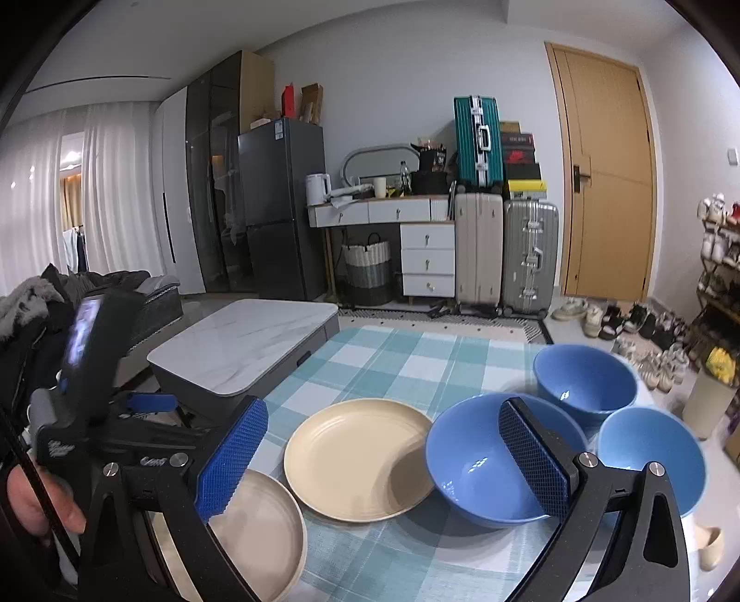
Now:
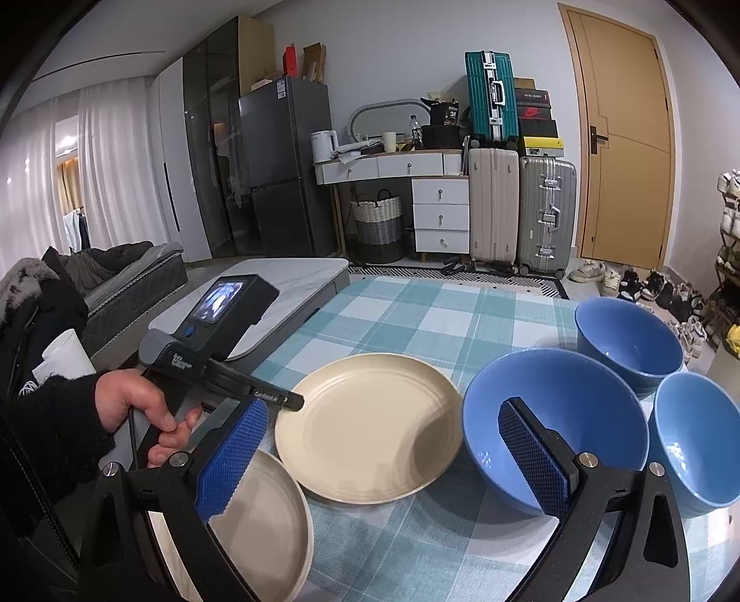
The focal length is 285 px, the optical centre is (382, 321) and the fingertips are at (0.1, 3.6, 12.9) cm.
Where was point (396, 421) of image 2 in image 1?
[377, 454]
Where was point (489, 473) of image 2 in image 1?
[452, 497]
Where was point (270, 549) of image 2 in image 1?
[269, 553]
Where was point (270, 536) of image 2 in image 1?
[269, 542]
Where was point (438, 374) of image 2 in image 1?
[417, 413]
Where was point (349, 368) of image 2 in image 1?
[340, 412]
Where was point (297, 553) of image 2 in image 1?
[293, 554]
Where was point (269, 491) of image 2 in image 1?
[268, 505]
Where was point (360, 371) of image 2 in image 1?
[350, 414]
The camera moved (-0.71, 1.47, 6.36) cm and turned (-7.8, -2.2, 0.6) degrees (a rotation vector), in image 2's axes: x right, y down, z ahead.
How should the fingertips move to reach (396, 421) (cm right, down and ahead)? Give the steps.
Same point in image 1: (377, 454)
Lens distortion: too large to triangulate
Estimated depth ≈ 29.1 cm
Right of the camera ≈ 1.4 cm
Down from the camera ≈ 10.7 cm
From the fingertips = (right, down, depth) − fingertips = (1.4, 10.7, 29.1) − (0.1, 3.6, 12.9) = (1.3, 7.1, 16.2) cm
Would closing now pinch that exact spot? no
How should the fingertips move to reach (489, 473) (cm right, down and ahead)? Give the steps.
Same point in image 1: (452, 497)
Lens distortion: too large to triangulate
Estimated depth ≈ 15.2 cm
Right of the camera ≈ 6.7 cm
Down from the camera ≈ 9.6 cm
From the fingertips = (right, down, depth) − fingertips = (6.7, 9.6, 15.2) − (0.1, 3.6, 12.9) = (6.6, 6.0, 2.3) cm
Would closing now pinch that exact spot? no
